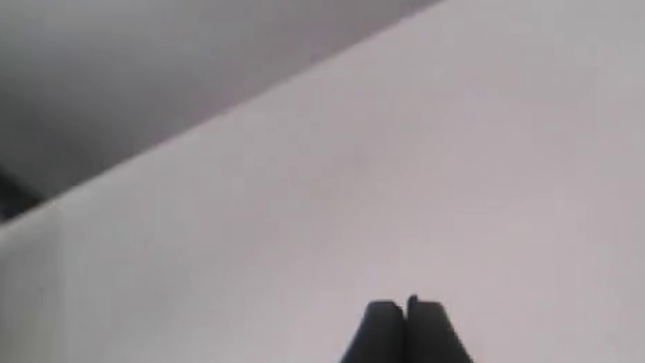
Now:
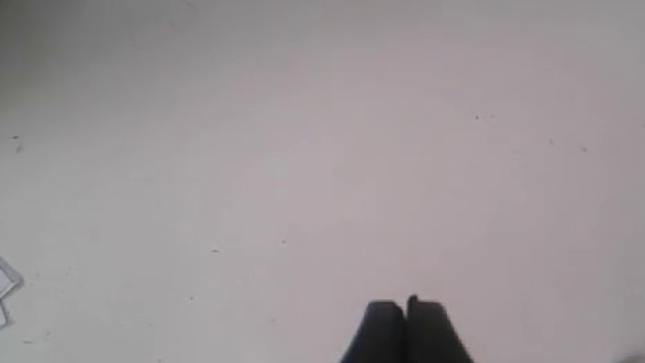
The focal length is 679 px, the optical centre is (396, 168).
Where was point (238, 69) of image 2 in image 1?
[223, 350]
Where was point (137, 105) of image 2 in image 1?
out of view
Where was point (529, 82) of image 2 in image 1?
[524, 262]
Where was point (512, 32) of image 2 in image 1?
[489, 209]
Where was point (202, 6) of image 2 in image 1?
[174, 287]
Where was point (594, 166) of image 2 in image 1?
[629, 346]
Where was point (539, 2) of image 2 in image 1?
[505, 165]
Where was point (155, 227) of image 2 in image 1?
out of view
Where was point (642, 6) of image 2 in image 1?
[614, 133]
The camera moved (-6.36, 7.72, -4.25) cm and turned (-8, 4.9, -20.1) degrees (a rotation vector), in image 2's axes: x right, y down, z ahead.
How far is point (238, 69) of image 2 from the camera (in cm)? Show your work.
Match in image 1: (223, 350)
Lens distortion: small
Without the rotation = (223, 350) rotated by (8, -4.9, 20.1) degrees = (128, 177)
Disparity in x = 128 − 238 = -110 px
Pixels from centre = 128 − 396 = -268 px
Depth = (focal length × move right − pixels from centre × move ahead) / disparity = (679 × (-6.36) − (-268) × (-4.25)) / (-110) = (-4318.44 − 1139) / (-110) = -5457.44 / (-110) = 49.6 cm
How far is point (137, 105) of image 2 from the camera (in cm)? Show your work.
Match in image 1: out of view, so can't triangulate
Estimated depth ≈ 49.1 cm
